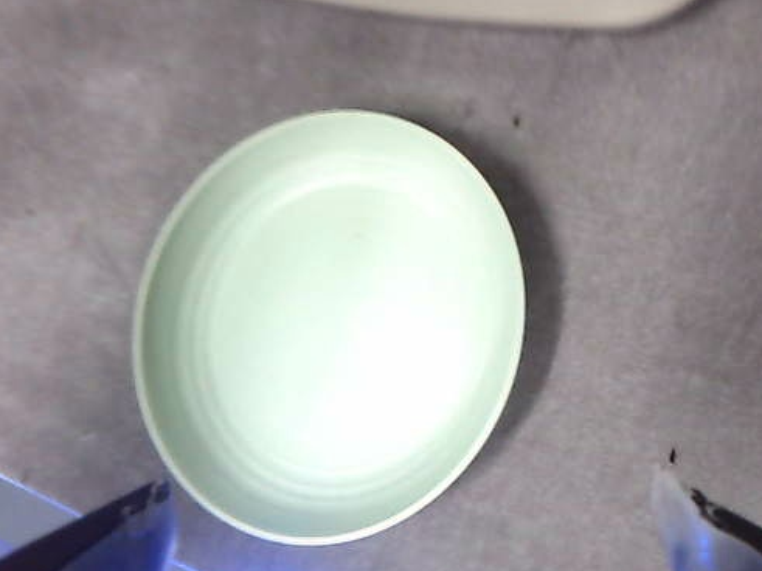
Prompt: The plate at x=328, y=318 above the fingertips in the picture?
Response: Yes.

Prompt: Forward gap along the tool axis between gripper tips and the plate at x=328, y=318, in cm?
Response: 20.3 cm.

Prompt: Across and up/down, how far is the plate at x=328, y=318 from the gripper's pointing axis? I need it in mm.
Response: Left by 44 mm, then down by 28 mm.

